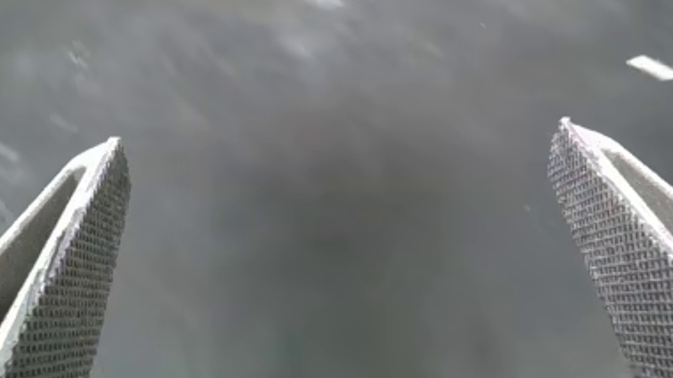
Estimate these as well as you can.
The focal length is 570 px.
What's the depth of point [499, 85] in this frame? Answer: 0.448 meters.
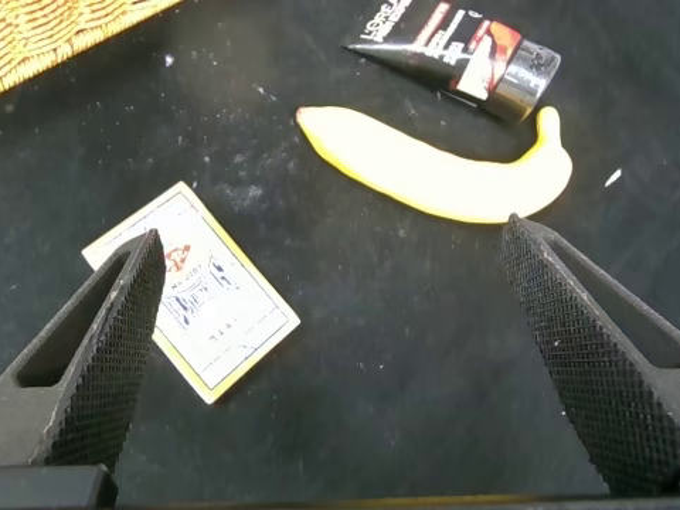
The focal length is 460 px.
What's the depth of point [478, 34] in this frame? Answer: 0.293 meters.
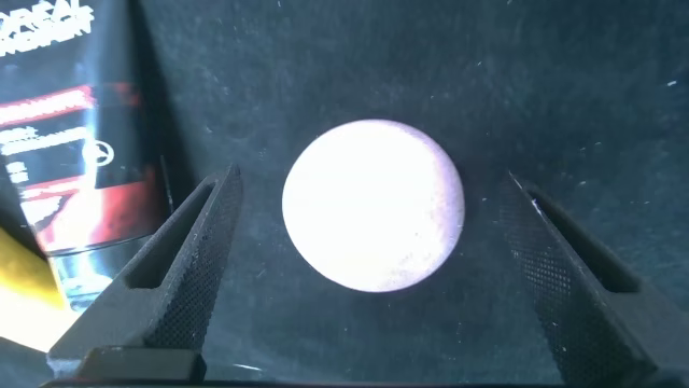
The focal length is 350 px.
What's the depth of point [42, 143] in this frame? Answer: 0.126 meters.
